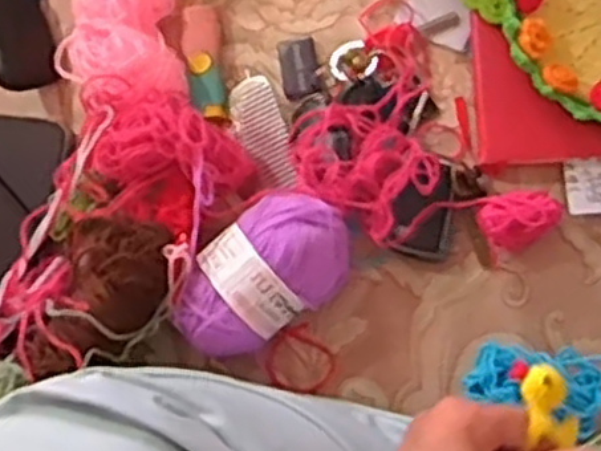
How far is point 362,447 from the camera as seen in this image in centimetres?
50.9

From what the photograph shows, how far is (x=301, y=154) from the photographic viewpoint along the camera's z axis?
59.8 cm

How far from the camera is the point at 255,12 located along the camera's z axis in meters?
0.650

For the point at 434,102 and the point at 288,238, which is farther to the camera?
the point at 434,102

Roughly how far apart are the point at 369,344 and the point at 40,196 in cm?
24.1

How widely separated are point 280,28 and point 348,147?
112 millimetres

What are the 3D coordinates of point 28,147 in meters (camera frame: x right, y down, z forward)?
(-0.181, -0.053, 0.650)

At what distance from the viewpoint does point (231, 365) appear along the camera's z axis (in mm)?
600

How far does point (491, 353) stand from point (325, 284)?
0.371 feet

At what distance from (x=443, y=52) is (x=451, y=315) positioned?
182 millimetres

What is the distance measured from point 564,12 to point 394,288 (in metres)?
0.219

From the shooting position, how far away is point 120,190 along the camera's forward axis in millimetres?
602

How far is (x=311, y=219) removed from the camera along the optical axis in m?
0.564

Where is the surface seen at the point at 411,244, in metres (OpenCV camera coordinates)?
(0.072, 0.013, 0.592)

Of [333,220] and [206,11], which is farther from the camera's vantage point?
[206,11]

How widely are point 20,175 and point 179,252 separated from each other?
0.488ft

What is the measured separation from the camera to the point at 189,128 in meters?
0.580

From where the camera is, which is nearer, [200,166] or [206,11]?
[200,166]

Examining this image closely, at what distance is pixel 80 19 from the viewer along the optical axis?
2.052 feet

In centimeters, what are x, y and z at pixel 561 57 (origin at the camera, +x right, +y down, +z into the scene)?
(17.7, -11.4, 60.4)

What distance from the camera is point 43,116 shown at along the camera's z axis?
657 mm
